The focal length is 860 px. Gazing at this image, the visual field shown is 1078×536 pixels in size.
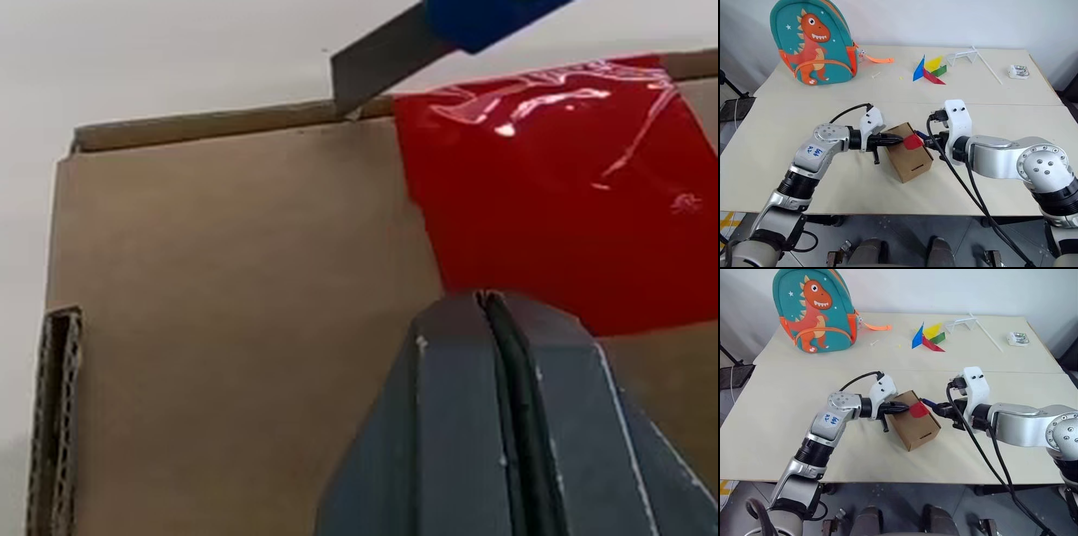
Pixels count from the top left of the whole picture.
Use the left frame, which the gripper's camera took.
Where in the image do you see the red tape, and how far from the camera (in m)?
[571, 193], 0.114 m

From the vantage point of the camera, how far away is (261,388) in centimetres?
10.4

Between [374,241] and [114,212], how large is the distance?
0.038 m

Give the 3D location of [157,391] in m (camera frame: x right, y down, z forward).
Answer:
(-0.024, 0.015, 0.105)

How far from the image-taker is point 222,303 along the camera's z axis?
0.113m

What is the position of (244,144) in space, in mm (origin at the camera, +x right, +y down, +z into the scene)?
(-17, -19, 133)

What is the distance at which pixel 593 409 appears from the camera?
6.8 centimetres

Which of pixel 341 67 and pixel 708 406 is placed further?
pixel 341 67

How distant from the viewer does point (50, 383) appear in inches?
4.19

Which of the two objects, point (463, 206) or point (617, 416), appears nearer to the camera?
point (617, 416)

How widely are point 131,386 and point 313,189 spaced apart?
3.9 centimetres

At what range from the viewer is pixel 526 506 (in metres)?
0.061

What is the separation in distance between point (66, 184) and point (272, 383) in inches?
1.94

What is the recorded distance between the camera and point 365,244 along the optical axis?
11.7 centimetres

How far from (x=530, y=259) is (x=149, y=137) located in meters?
0.064

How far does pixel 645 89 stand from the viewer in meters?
0.124

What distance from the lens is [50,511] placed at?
96mm

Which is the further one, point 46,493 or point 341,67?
point 341,67
